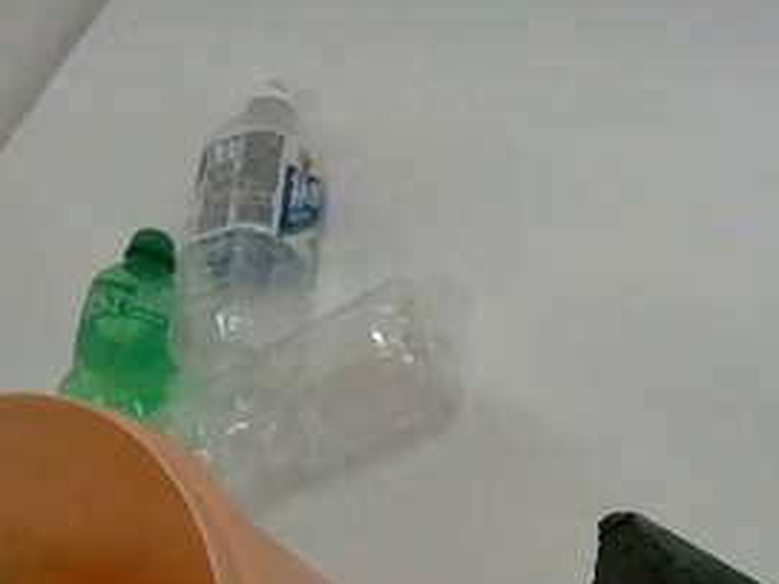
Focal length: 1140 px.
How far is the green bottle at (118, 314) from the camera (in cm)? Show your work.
Real span: about 5.4 cm
Opposite edges: (83, 304), (171, 331)
Span in pixels = sqrt((171 - 83)^2 + (331 - 304)^2) = 92 px
Depth = focal length * real span / span in pixels = 1140 * 5.4 / 92 = 66.9 cm
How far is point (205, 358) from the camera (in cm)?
67.3
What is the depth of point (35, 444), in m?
0.380
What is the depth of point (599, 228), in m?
0.575
